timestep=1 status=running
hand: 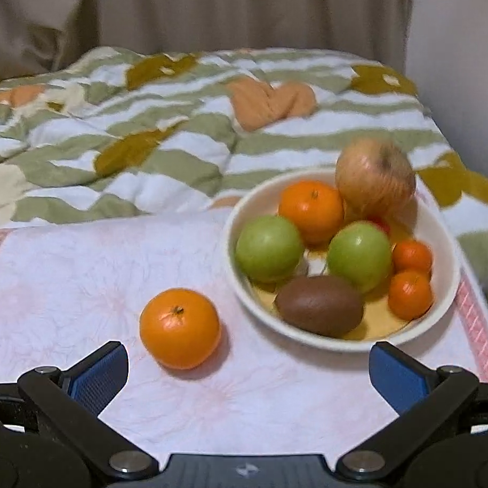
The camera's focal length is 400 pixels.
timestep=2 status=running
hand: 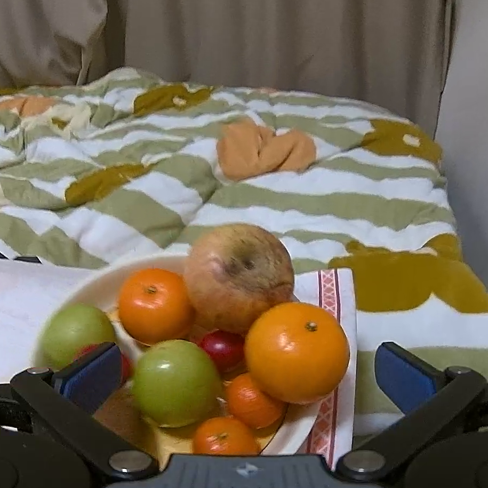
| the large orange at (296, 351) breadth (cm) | 5.9 |
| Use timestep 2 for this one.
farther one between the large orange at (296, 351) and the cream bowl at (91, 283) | cream bowl |
